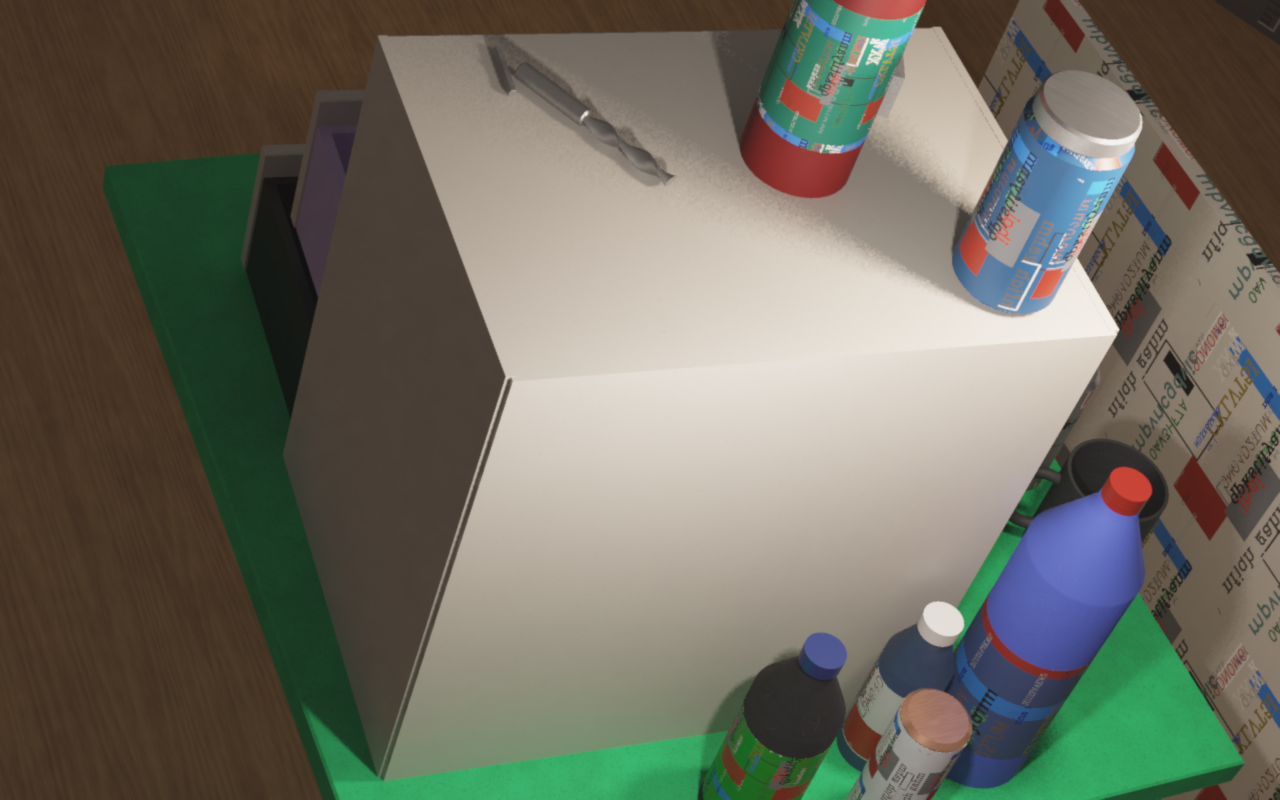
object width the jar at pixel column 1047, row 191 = 0.2 feet
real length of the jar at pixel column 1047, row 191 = 0.5 feet
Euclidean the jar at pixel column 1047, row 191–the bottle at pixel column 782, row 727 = 1.4 feet
